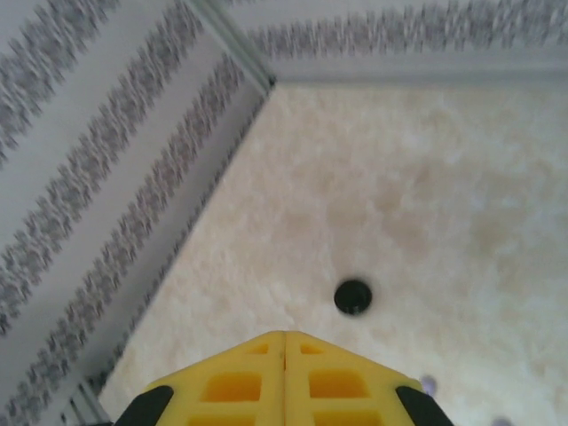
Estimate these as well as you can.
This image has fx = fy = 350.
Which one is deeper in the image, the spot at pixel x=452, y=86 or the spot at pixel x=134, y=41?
spot at pixel x=134, y=41
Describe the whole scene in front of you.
A yellow gripper reaches in over a pale beige, mottled surface, with a small black round object ahead of it. Light grey panels with darker ornate patterned bands stand behind and to the left. A couple of small purplish things are partly visible near the bottom edge, and the picture is rather blurry.
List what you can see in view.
A yellow gripper, a small black round object, a mottled beige surface, grey patterned panels and small purplish items at the bottom edge.
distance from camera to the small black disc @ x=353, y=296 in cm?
43.5
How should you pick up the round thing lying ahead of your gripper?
Grip it gently by opposite sides.
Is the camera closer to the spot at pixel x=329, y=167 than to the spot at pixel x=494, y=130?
No.
